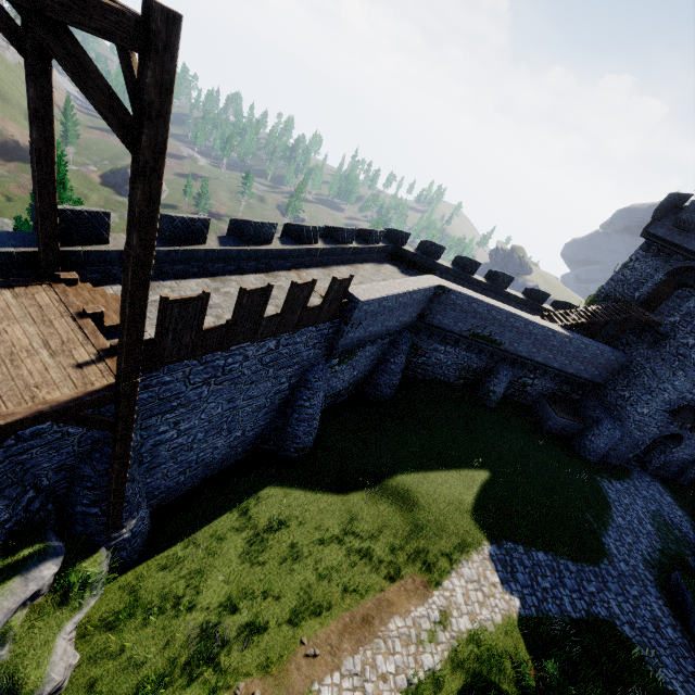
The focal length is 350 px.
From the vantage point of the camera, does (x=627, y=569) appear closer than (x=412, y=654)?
No

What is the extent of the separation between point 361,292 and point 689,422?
2565 centimetres

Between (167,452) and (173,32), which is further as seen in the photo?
(167,452)

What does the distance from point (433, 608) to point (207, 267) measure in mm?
14673

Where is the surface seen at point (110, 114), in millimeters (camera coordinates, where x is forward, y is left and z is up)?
(4070, 2779, 2728)

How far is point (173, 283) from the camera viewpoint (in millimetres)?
11375

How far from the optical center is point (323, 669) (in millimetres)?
9922

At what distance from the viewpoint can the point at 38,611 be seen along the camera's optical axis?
8.40 metres

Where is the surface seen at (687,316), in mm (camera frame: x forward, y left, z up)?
(22688, -22227, 2021)

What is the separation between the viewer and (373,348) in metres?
20.4

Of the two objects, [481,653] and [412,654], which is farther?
[481,653]

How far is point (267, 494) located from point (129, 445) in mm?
8545

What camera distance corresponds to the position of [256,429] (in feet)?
52.1

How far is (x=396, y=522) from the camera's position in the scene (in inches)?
619

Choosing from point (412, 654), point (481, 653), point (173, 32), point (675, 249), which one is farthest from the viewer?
point (675, 249)

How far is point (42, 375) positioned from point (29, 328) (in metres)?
1.40

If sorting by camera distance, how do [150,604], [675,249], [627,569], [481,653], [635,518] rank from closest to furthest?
[150,604] → [481,653] → [627,569] → [635,518] → [675,249]

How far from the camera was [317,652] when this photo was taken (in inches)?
406

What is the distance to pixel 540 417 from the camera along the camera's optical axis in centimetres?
2653

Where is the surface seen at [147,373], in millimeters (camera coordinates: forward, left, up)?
(8719, 5027, -640)

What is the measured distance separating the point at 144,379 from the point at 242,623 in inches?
321

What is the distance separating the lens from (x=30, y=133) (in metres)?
6.58

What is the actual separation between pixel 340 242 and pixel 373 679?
56.0ft
